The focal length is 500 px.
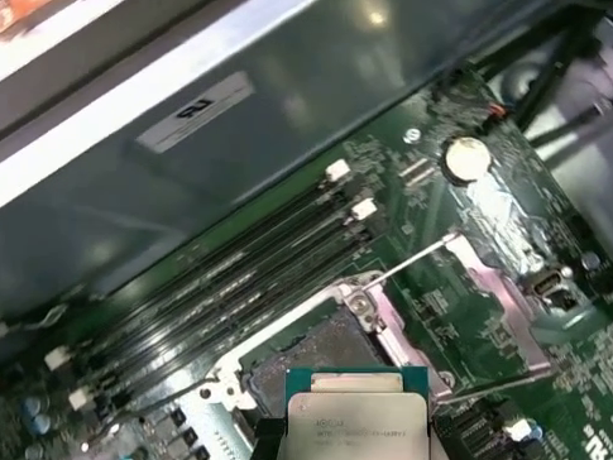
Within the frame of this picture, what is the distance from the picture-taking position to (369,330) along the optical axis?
225mm

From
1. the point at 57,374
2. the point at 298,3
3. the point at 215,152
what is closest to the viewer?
the point at 298,3

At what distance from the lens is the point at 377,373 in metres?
0.156

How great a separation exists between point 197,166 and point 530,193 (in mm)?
155

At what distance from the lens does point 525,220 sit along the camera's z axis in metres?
0.229

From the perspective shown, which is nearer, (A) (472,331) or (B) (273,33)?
(B) (273,33)

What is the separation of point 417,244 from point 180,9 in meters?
0.167

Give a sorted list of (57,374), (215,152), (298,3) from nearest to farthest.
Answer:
(298,3) → (215,152) → (57,374)

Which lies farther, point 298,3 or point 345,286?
point 345,286

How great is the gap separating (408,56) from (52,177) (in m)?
0.137

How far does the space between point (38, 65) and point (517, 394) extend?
22.2 cm

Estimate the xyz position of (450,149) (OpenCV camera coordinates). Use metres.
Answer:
(0.066, -0.037, 0.229)

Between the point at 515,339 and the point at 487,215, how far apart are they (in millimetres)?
58

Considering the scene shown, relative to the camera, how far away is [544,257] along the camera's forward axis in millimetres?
227

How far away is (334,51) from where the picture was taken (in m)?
0.136

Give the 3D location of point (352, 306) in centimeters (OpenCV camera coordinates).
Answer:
(2.0, 3.4, 22.3)

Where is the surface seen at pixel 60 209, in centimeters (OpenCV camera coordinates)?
(-6.3, -0.5, 13.0)

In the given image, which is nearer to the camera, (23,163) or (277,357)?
(23,163)

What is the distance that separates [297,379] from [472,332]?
10.7cm

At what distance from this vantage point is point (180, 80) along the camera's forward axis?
8.8 cm

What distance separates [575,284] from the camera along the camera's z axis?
0.739ft

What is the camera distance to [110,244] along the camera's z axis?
184 mm

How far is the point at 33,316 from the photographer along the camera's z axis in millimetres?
207
